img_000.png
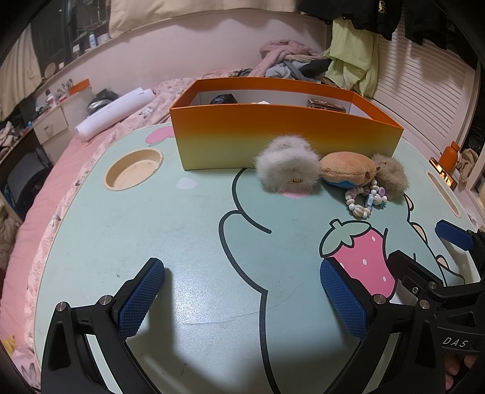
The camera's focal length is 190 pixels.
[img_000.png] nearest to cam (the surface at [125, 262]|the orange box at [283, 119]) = The surface at [125, 262]
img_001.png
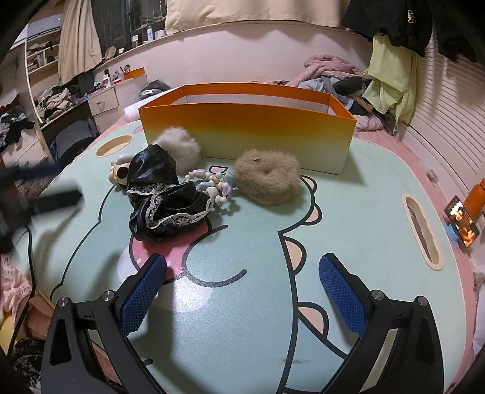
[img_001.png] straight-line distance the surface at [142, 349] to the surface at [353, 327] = 126 mm
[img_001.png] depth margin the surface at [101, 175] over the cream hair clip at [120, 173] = 38 mm
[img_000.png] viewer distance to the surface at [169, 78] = 997 mm
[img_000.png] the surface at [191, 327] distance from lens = 89 mm
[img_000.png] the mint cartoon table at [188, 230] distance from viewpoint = 138 mm
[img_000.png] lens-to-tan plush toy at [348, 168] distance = 135 mm
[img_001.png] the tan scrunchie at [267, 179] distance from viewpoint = 157 mm
